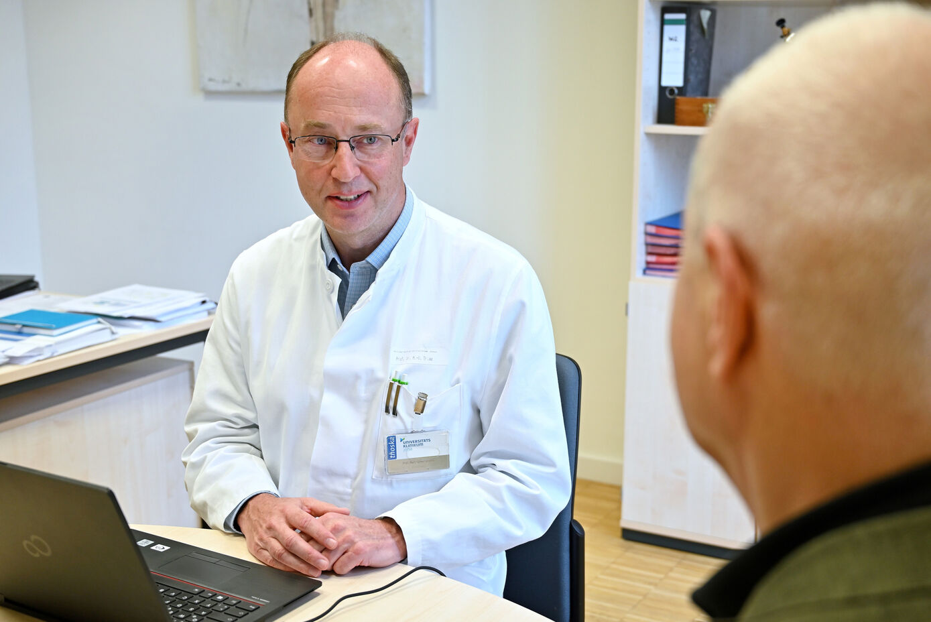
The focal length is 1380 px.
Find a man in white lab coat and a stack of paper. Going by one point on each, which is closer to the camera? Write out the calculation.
Man in white lab coat: pixel (377, 361), depth: about 192.6 cm
Stack of paper: pixel (143, 305), depth: about 270.0 cm
Depths: 192.6 < 270.0
Closer: man in white lab coat
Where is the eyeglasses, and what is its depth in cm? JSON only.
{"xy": [354, 143], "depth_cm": 197.0}
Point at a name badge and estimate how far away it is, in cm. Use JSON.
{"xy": [416, 452], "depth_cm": 188.7}
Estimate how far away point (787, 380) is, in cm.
108.1
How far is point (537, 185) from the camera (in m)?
3.393
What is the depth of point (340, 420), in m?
1.914
